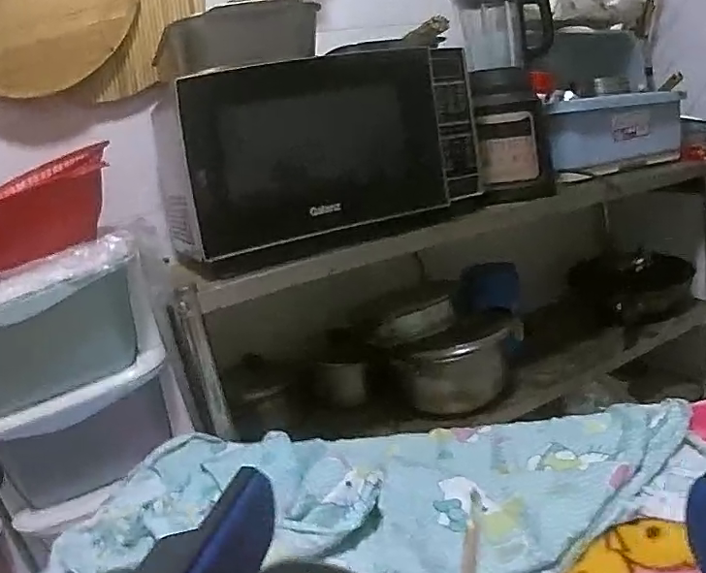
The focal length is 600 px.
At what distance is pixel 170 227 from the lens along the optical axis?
41.15 inches

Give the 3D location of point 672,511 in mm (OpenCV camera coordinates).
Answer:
(281, 204, 452)

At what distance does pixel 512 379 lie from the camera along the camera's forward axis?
1115mm

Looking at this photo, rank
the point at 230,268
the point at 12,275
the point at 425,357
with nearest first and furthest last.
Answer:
the point at 12,275, the point at 230,268, the point at 425,357

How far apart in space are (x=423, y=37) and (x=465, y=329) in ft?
1.673

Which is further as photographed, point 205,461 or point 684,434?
point 205,461

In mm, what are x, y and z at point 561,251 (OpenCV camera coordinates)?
(547, -96, 1504)

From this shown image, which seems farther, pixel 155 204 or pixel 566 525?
pixel 155 204

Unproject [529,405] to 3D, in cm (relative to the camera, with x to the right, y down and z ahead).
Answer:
(32.0, 22.0, 104.6)

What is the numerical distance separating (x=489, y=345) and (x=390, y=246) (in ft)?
0.840

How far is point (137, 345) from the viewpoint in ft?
2.751

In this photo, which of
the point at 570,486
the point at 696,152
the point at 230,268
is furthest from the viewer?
the point at 696,152

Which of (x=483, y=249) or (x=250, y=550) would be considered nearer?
(x=250, y=550)

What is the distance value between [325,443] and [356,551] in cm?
13.8

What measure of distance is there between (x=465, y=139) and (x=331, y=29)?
464mm

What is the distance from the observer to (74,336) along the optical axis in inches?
30.17

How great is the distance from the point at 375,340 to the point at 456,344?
0.159 meters

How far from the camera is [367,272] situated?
1294mm

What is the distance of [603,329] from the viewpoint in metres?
1.253

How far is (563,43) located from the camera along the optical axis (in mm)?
1199

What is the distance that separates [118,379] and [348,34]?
84.6 cm

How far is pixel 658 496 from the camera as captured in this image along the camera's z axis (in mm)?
475

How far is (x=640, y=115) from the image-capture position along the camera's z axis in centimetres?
115.7
